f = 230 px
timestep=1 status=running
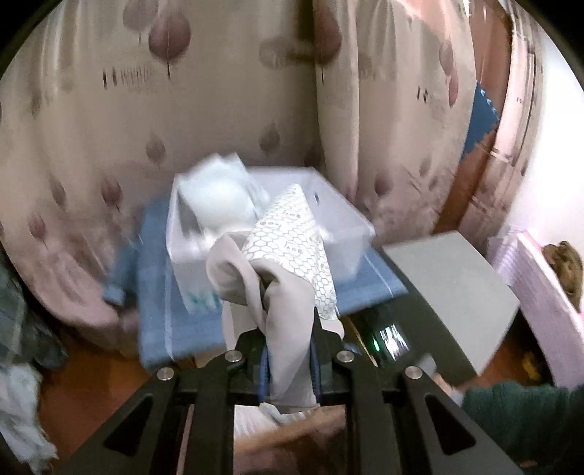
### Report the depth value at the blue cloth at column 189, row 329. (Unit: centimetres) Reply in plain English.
It's roughly 27.2 cm from the lens.

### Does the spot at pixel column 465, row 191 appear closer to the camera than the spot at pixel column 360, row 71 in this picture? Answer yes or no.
No.

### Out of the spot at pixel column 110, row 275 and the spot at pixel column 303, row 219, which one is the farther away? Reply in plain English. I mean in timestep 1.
The spot at pixel column 110, row 275 is farther.

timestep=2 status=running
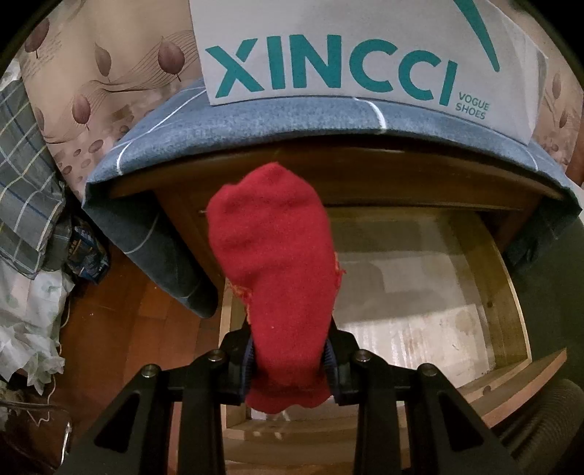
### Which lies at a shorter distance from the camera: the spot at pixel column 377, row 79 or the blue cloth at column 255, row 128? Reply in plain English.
The blue cloth at column 255, row 128 is the nearer one.

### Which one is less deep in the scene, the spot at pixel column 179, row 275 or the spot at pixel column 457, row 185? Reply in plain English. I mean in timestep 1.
That's the spot at pixel column 179, row 275.

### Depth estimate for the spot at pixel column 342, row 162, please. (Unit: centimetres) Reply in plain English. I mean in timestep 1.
The camera is 44.5 cm from the spot at pixel column 342, row 162.

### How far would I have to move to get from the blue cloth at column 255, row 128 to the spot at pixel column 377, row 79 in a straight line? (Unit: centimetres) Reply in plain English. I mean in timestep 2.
About 8.9 cm apart.

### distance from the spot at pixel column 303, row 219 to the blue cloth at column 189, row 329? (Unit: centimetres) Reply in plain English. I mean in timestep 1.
23.6 cm or so.

